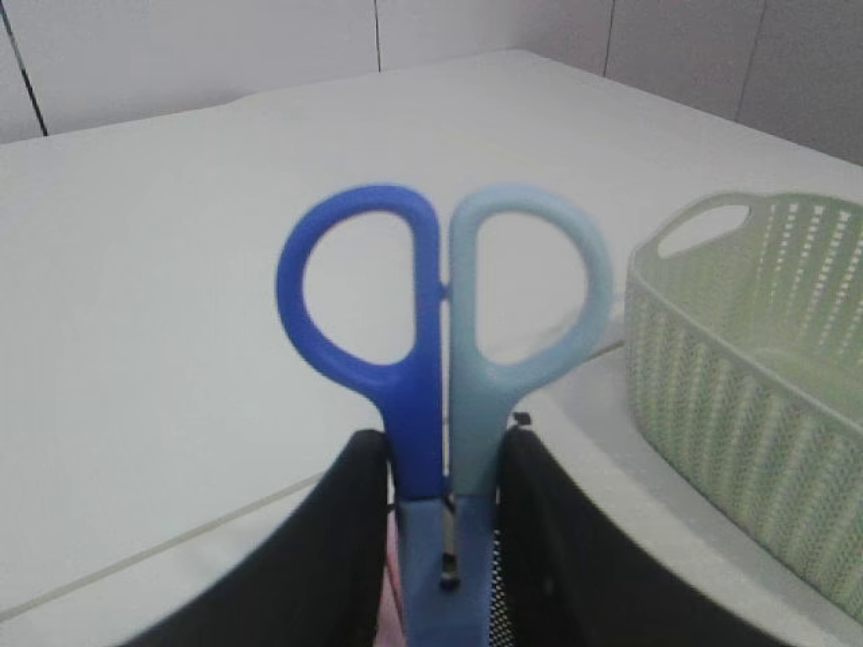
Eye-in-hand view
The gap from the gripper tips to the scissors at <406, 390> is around 2.2 cm.
